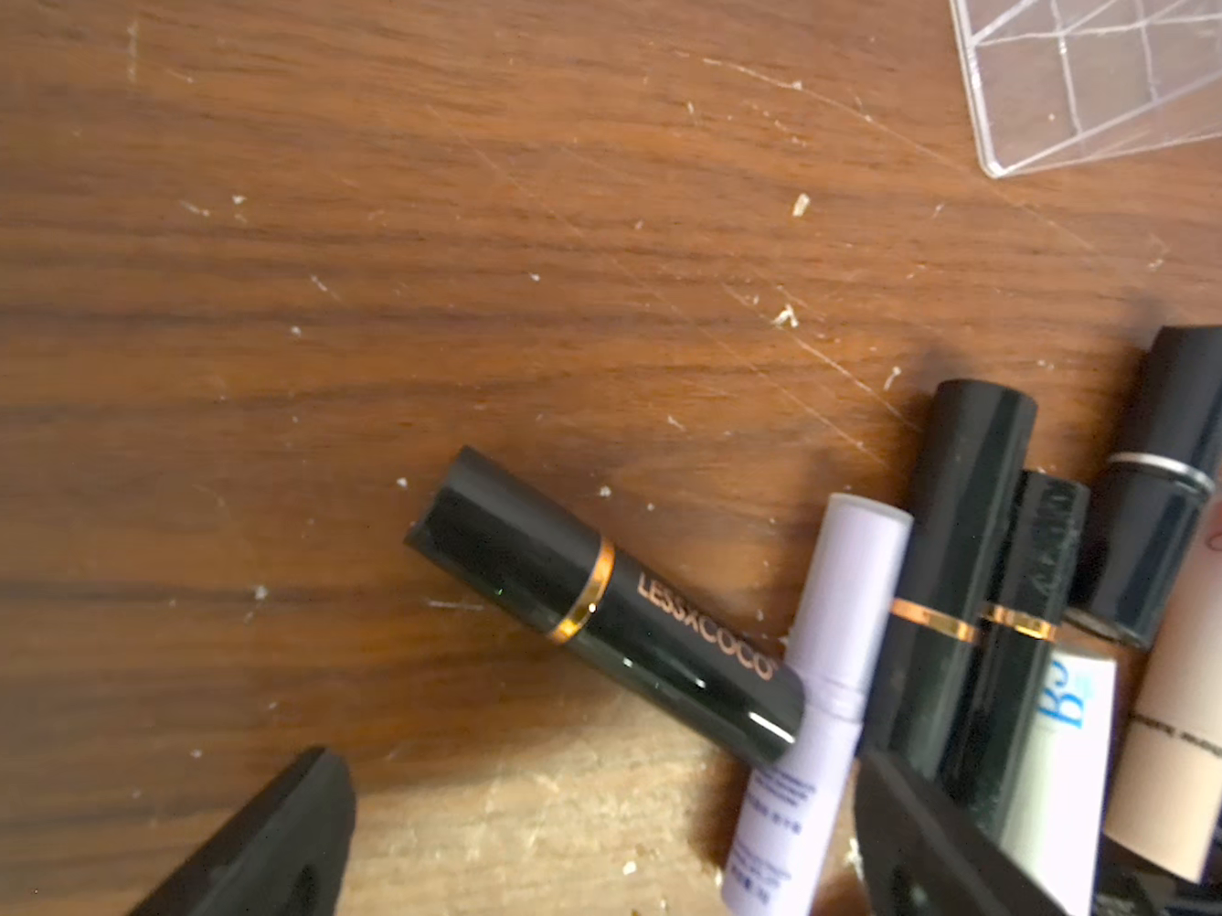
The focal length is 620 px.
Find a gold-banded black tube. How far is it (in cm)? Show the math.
Position in the image: (609, 616)
Edge pixels: (436, 494), (798, 736)
Size in the image = √((798 - 436)² + (736 - 494)²) = 435 px
True size ≈ 8.1 cm
Depth = focal length · true size / size in the image = 620 · 8.1 / 435 = 11.5 cm
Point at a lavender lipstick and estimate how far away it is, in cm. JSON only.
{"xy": [808, 730], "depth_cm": 12.3}
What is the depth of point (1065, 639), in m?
0.156
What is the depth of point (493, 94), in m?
0.123
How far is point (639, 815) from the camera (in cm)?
12.8
